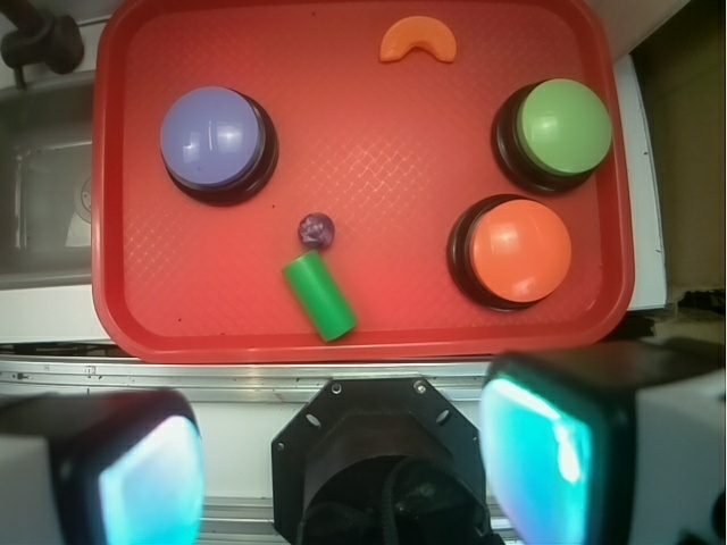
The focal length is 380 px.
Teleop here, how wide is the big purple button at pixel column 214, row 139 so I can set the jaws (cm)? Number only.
7.9
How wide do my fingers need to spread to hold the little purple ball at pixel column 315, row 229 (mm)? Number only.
26
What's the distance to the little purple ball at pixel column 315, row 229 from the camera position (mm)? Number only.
263
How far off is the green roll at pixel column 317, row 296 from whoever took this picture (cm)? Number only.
26.1
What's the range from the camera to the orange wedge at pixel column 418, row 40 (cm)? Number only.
28.7
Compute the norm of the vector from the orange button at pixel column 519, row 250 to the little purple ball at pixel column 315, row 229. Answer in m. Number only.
0.142
